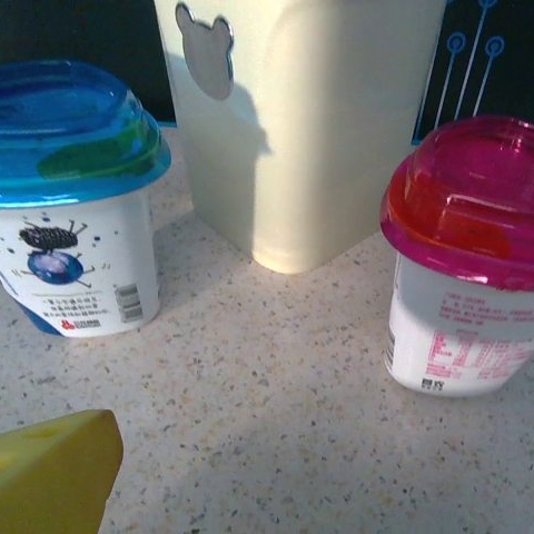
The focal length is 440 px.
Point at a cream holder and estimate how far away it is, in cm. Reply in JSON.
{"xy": [305, 112], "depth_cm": 20.5}
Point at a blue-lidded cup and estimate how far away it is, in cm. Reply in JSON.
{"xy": [60, 200], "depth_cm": 15.5}
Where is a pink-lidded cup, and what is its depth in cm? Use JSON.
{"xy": [511, 256], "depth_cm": 14.3}
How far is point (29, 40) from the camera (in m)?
0.405
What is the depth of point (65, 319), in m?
0.208
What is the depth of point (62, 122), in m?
0.154
